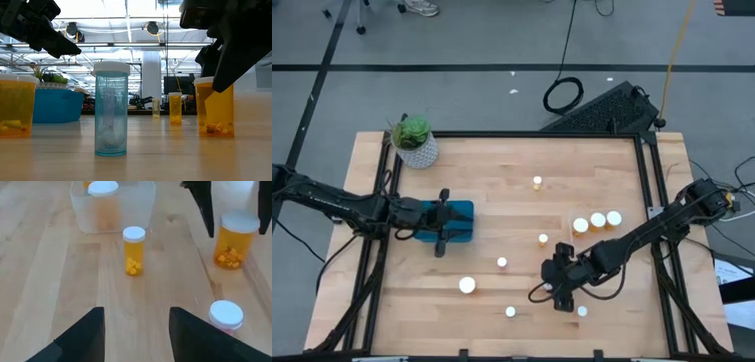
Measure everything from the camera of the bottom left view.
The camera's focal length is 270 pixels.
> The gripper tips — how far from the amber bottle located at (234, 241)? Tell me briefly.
The amber bottle located at (234, 241) is located 26.4 centimeters from the end effector's fingertips.
